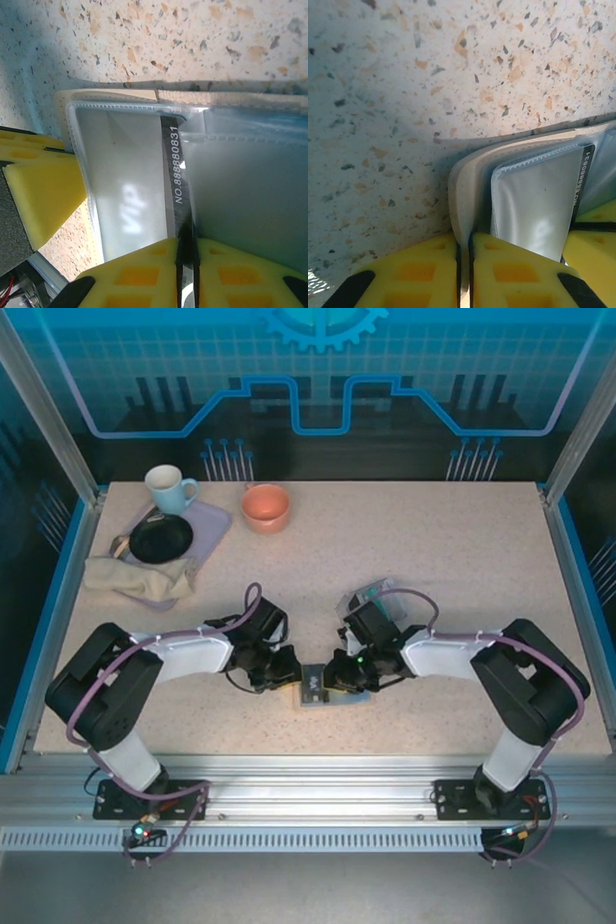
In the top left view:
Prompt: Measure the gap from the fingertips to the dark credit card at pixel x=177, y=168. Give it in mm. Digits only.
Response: 33

